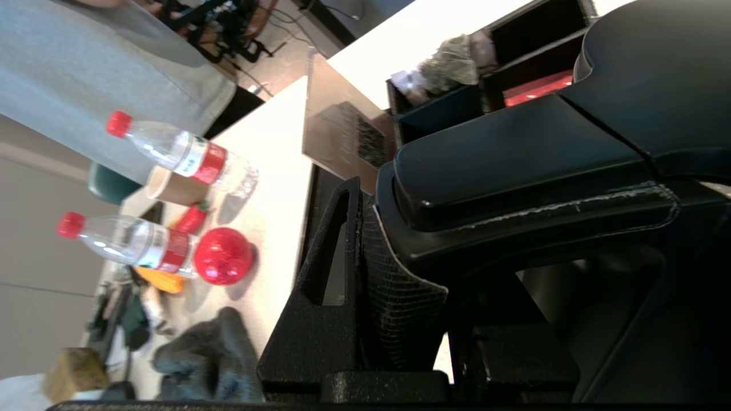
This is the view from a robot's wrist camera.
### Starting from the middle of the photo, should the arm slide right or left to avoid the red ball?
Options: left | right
right

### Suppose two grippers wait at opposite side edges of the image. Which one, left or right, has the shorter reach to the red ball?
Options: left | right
left

